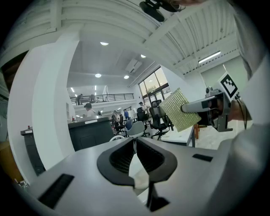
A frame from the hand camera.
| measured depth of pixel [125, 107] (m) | 7.10 |
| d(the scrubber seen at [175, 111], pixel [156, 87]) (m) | 6.43 |
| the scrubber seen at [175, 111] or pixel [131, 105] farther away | pixel [131, 105] |
